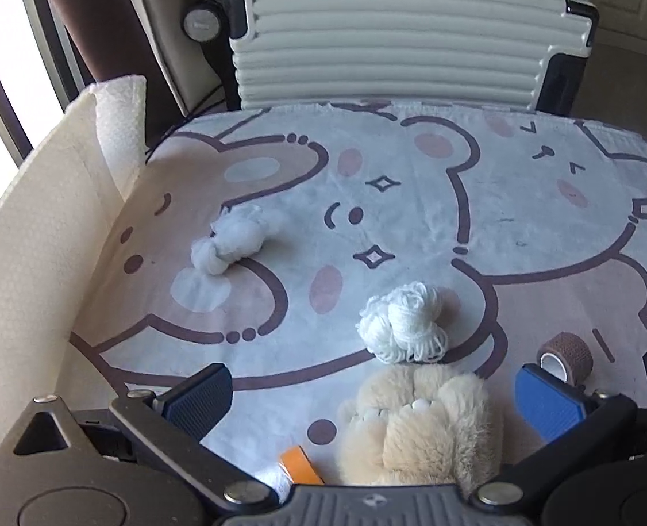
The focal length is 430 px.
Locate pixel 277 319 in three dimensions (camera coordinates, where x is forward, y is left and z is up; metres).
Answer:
(0.365, 0.039, -0.048)

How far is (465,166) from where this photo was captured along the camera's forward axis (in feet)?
1.535

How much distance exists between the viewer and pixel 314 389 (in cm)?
32.3

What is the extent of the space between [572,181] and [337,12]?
0.349m

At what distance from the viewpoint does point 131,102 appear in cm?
43.7

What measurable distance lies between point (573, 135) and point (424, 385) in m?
0.433

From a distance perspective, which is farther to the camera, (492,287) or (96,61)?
(96,61)

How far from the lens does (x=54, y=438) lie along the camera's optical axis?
0.082 m

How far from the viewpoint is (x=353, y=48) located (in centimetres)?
49.1

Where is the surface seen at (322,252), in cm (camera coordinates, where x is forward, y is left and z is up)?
(40.5, 0.1, 1.0)

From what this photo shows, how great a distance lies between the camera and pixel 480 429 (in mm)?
223

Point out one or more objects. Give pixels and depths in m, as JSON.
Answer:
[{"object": "beige plush toy", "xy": [421, 429], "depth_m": 0.228}, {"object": "bear-print cloth", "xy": [489, 205], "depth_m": 0.425}, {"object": "cream suitcase", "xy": [391, 43], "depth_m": 0.482}, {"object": "orange roll", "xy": [300, 464], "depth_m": 0.253}, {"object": "knotted white cloth ball", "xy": [231, 242], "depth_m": 0.380}, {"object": "brown tape roll", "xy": [567, 354], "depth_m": 0.274}]

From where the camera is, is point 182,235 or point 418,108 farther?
point 418,108

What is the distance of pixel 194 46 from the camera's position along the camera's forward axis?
50.9cm

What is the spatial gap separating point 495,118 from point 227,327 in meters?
0.420

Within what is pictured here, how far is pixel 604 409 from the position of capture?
78 millimetres

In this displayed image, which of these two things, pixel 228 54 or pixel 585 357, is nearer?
pixel 585 357

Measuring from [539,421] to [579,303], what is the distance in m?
0.288
